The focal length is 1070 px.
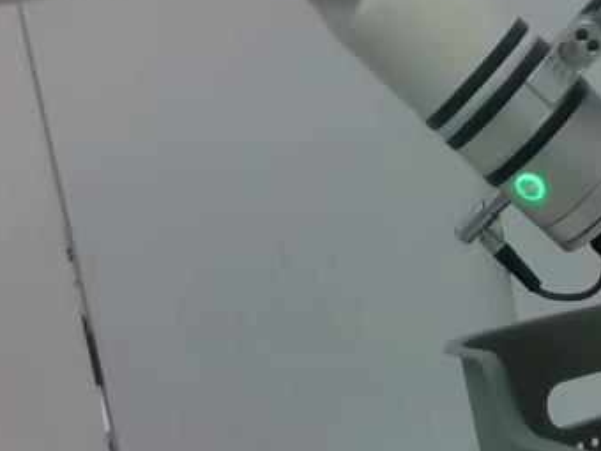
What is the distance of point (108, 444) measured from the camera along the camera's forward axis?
2.934 ft

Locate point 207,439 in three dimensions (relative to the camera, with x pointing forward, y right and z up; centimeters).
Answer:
(91.0, -7.9, -18.2)

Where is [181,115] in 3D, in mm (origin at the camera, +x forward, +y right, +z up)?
(913, -99, 91)

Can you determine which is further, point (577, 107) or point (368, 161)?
point (368, 161)

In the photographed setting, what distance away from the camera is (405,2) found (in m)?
0.477

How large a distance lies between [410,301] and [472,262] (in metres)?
0.069

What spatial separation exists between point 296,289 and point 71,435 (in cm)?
22.0

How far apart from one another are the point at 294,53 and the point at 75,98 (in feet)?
0.608

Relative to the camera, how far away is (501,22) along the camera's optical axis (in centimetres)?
48.0

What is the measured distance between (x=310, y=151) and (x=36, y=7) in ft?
0.806

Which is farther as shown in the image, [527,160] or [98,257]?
[98,257]

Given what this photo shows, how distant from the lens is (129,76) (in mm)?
905

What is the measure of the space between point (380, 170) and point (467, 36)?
18.66 inches

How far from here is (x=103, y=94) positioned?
901 mm

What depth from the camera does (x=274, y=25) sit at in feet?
3.051

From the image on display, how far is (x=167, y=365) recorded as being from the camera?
2.970 feet

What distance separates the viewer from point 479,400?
0.507 meters

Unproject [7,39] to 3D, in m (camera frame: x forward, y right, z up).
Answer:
(0.886, -0.229, 0.146)

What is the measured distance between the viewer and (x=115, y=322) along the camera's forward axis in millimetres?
898

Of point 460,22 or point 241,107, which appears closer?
point 460,22

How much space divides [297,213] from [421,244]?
11.6 cm
